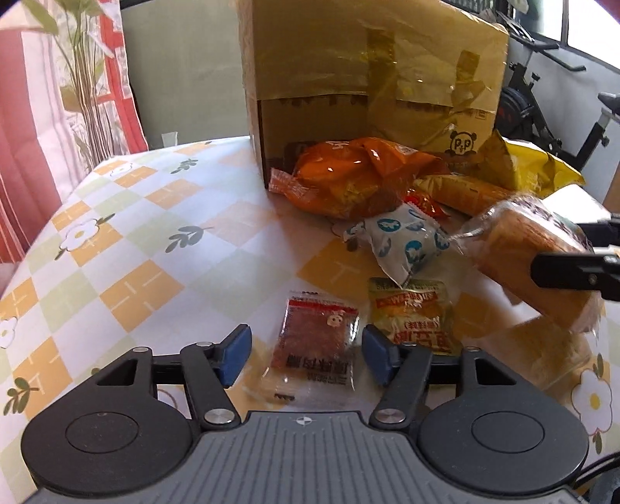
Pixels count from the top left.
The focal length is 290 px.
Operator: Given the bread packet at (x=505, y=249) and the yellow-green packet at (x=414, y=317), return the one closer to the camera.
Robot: the bread packet
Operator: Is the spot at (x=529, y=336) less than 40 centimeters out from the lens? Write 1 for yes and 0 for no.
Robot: 1
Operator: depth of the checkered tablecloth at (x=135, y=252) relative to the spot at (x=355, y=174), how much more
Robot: 3.8 centimeters
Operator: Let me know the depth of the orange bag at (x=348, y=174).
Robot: 18.8 centimeters
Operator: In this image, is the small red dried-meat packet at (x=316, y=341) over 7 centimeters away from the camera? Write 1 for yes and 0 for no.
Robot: 1
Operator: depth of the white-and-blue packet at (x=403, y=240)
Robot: 18.6 centimeters
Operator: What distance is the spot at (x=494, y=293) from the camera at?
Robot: 19.0 centimeters
